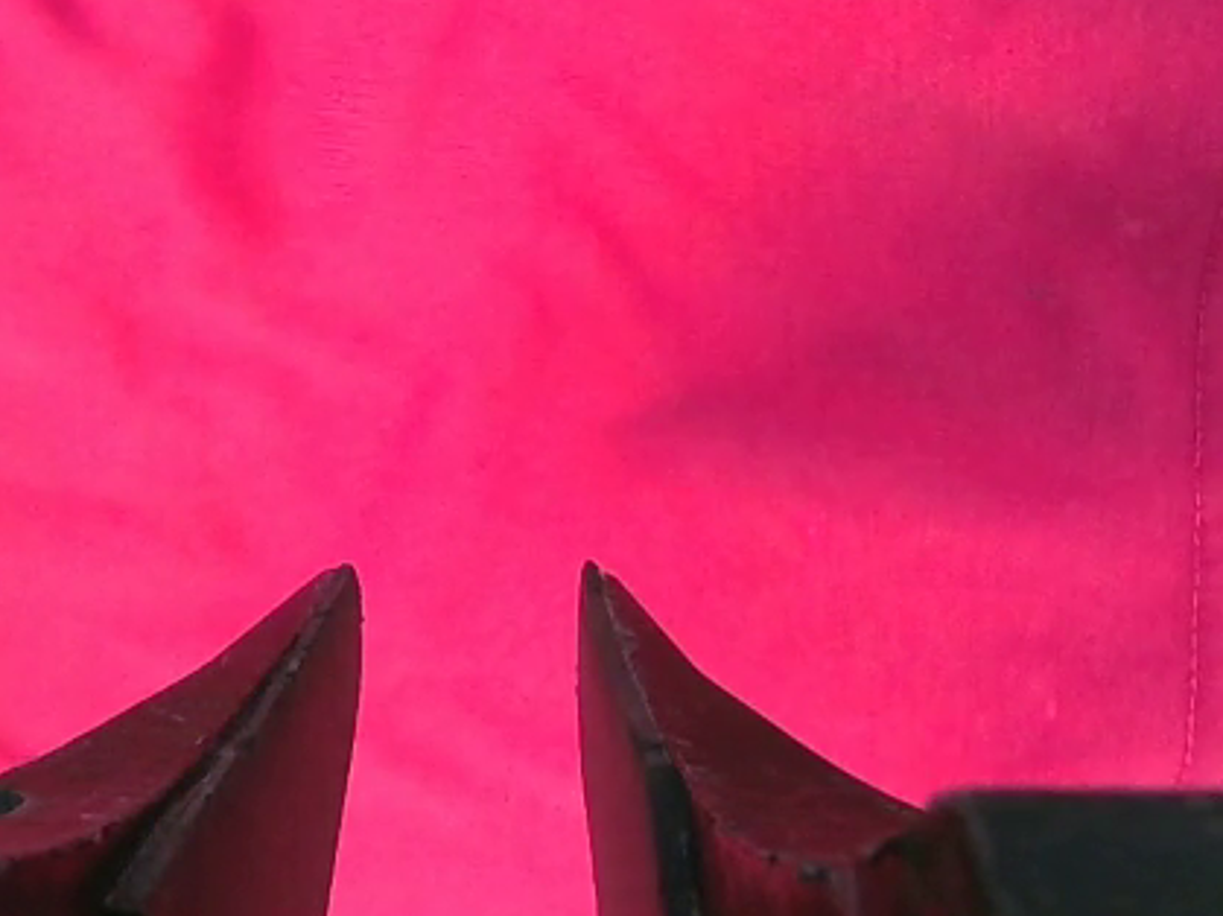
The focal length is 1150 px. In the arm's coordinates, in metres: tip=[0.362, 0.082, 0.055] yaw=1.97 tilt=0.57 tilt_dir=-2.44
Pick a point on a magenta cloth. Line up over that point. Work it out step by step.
Magenta cloth: pixel (827, 199)
Spot straight below the gripper: (521, 491)
Gap right in the picture ≈ 0.044 m
Gap up in the picture ≈ 0.048 m
Picture right, in the arm's axes = (cos(yaw), sin(yaw)) = (cos(1.97), sin(1.97)) = (-0.389, 0.921)
Picture up, in the arm's axes = (-sin(yaw), cos(yaw)) = (-0.921, -0.389)
Move = gap right × picture right + gap up × picture up = 0.044 × (-0.389, 0.921) + 0.048 × (-0.921, -0.389) = (-0.061, 0.022) m
Target = tip + move = (0.362, 0.082) + (-0.061, 0.022) = (0.301, 0.104) m
Length of the move = √((-0.061)² + 0.022²) = 0.065 m
Lined up to begin with (within 0.02 m)? 0.065 ≥ 0.02, so no
